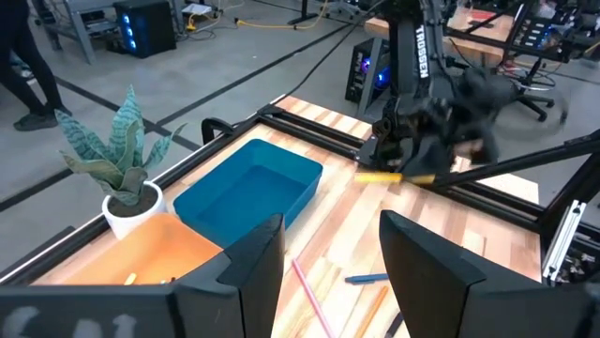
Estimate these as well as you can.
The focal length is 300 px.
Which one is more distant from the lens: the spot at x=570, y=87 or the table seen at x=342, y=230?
the spot at x=570, y=87
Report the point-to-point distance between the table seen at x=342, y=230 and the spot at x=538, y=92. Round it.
12 feet
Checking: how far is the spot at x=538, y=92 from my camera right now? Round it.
10 feet
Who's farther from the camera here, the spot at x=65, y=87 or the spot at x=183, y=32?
the spot at x=183, y=32
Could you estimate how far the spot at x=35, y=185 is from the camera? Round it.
6 feet
